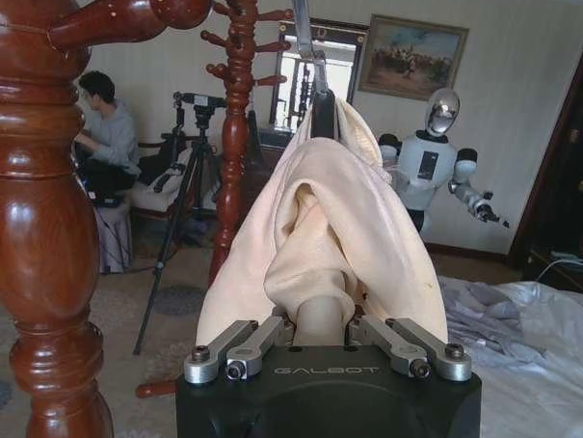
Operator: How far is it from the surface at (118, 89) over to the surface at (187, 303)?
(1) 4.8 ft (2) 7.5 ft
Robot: 2
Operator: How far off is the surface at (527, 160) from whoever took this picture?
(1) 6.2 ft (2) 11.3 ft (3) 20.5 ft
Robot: 2
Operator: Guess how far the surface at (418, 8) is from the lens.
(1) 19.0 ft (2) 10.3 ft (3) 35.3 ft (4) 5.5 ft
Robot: 2
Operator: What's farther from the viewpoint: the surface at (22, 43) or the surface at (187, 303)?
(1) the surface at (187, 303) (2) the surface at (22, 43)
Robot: 1
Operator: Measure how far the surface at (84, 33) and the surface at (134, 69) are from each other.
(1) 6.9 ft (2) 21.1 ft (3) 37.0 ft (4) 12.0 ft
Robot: 4
